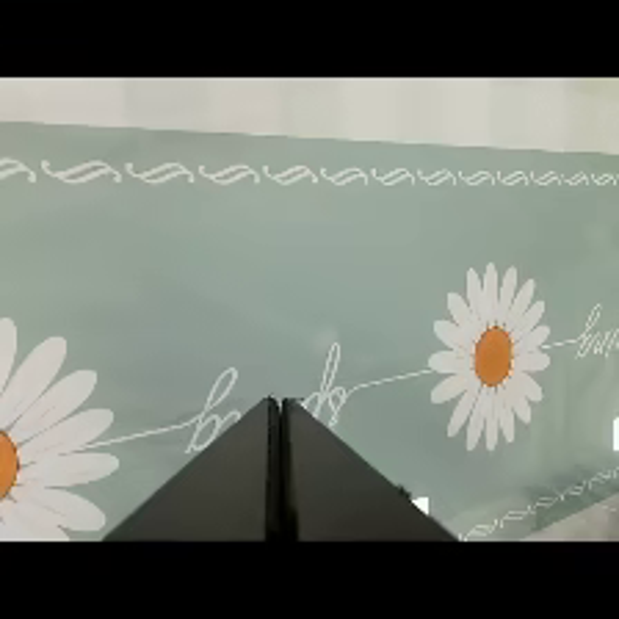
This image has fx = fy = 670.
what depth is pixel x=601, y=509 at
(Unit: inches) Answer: about 20.5 inches
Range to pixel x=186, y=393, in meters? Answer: about 0.311 meters
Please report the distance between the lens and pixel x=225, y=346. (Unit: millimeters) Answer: about 321 millimeters
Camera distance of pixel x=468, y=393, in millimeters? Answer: about 423 millimeters
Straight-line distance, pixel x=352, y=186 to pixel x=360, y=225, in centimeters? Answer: about 2.1 centimeters
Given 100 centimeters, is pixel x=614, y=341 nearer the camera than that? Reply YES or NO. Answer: YES
